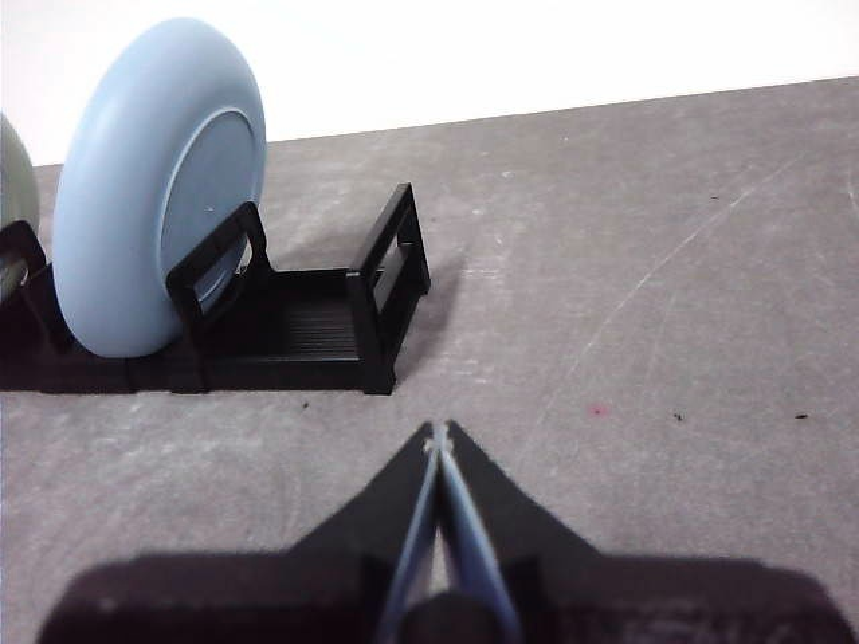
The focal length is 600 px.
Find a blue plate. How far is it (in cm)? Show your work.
Pixel: (168, 146)
Edges: (68, 327), (234, 47)
Size in the image = sqrt((234 - 68)^2 + (327 - 47)^2) = 326 px
True size: about 17.3 cm
Depth = focal length * true size / size in the image = 600 * 17.3 / 326 = 31.8 cm
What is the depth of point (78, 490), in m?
0.313
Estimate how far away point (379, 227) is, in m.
0.339
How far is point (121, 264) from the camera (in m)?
0.293
